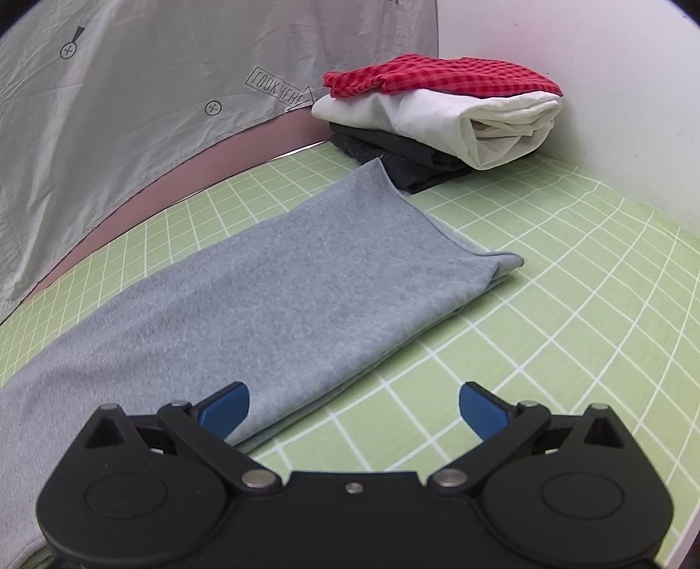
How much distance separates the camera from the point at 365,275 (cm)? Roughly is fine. roughly 26 cm
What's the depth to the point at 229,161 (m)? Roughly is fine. roughly 0.49 m
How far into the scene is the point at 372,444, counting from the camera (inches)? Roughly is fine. roughly 7 in
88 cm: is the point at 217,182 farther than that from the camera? no
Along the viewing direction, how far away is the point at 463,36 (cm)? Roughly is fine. roughly 41 cm
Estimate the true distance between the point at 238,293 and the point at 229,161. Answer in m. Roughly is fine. roughly 0.34 m
